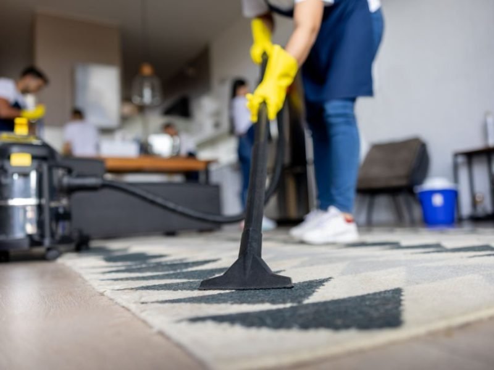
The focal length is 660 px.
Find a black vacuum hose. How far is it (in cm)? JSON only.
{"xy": [183, 209], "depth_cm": 258.5}
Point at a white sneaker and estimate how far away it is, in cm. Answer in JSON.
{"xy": [331, 229], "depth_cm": 272.1}
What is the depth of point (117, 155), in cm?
498.5
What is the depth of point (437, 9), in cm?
545.7
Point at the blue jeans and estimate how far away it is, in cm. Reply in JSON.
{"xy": [338, 144], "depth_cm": 281.4}
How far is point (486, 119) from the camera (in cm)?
489.7
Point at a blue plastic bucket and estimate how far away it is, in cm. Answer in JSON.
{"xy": [439, 206], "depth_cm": 440.0}
